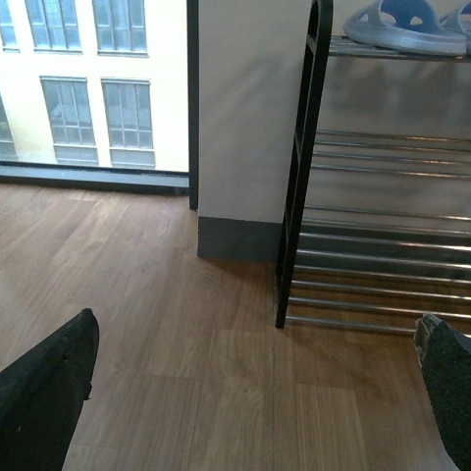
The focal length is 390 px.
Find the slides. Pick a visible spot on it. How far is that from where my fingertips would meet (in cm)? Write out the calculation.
Where the fingertips would meet: pixel (252, 323), depth ≈ 10.2 cm
Slides: pixel (415, 38), depth ≈ 48.9 cm
Forward = object depth − fingertip depth = 48.9 − 10.2 = 38.7 cm
Right of the fingertips ≈ 24.0 cm
Down from the fingertips ≈ -27.6 cm
Distance = √(forward² + right² + down²) = √(38.7² + 24.0² + (-27.6)²) = 53.2 cm
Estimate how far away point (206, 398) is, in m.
0.642
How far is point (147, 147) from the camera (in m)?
1.328
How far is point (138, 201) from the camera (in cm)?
124.2
